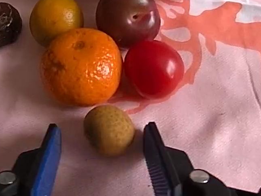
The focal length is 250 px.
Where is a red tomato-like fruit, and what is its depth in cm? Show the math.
Pixel: (153, 69)
Opposite edges: (131, 46), (175, 90)
Size in pixels = √((175 - 131)² + (90 - 46)²) = 62 px
Real size ≈ 3.2 cm
Depth = focal length · real size / size in pixels = 250 · 3.2 / 62 = 12.9 cm
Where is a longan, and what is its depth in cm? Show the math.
Pixel: (109, 129)
Opposite edges: (89, 111), (128, 146)
Size in pixels = √((128 - 89)² + (146 - 111)²) = 52 px
Real size ≈ 2.5 cm
Depth = focal length · real size / size in pixels = 250 · 2.5 / 52 = 12.0 cm
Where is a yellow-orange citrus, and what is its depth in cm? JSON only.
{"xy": [56, 19], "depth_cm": 14.5}
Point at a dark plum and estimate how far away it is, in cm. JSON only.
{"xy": [127, 16], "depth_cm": 13.5}
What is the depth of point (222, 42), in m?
0.152
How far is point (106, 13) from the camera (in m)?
0.138
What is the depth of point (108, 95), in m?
0.125
